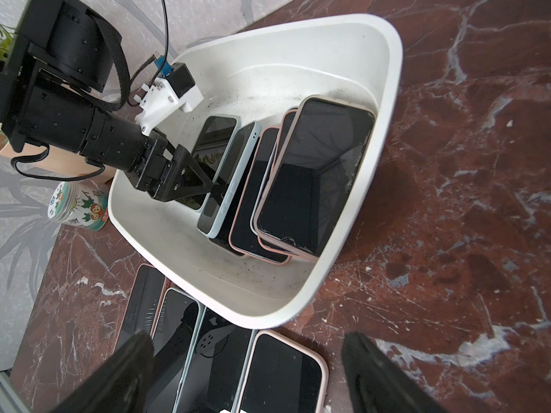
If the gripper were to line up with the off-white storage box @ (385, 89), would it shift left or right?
right

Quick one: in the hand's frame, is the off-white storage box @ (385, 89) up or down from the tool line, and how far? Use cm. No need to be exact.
8 centimeters up

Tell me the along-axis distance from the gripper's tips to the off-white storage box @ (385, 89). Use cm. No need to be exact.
~13 centimeters

